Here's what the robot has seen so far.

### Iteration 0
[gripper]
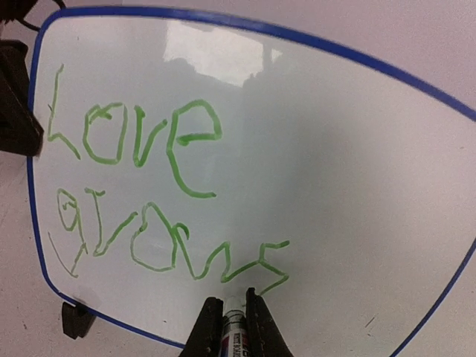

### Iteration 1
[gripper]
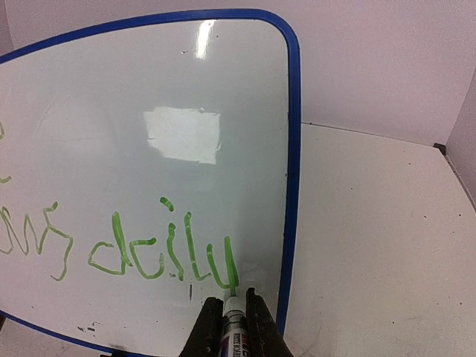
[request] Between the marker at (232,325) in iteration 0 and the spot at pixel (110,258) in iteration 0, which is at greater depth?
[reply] the spot at pixel (110,258) in iteration 0
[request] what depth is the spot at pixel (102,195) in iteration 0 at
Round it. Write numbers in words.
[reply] fourteen centimetres
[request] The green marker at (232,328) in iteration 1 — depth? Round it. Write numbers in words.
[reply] seven centimetres
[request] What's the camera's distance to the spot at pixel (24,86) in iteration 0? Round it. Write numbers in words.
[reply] twelve centimetres
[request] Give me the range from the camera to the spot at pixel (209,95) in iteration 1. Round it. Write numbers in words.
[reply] eleven centimetres
